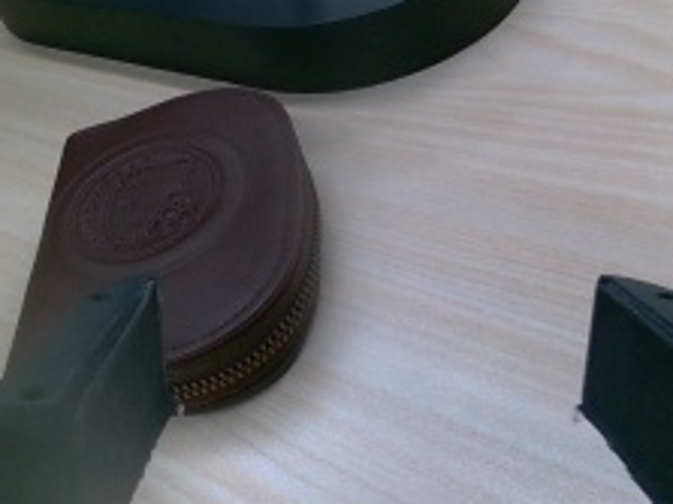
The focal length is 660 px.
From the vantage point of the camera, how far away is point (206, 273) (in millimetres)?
171

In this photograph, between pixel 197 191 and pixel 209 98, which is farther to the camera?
pixel 209 98

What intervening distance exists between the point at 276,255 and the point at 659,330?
0.105 metres

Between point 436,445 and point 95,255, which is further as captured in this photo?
point 95,255

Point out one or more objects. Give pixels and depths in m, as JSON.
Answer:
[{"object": "brown pouch", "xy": [167, 230], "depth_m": 0.184}]

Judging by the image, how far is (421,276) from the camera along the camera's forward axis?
0.620 feet

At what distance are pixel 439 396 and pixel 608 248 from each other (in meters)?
0.063

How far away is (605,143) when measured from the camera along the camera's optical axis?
203 millimetres

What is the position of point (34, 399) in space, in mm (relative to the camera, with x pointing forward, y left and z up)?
(67, 31, -15)

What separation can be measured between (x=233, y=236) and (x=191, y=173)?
0.106ft

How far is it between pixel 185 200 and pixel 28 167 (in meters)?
0.111

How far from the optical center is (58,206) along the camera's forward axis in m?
0.204

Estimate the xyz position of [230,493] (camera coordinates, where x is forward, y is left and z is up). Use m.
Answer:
(0.162, 0.027, -0.061)

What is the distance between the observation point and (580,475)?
147mm

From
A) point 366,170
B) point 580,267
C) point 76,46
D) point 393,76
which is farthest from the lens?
point 76,46

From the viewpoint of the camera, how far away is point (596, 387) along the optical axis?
0.099 metres

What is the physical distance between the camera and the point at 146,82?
28.0 cm

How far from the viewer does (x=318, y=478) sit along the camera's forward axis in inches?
6.28
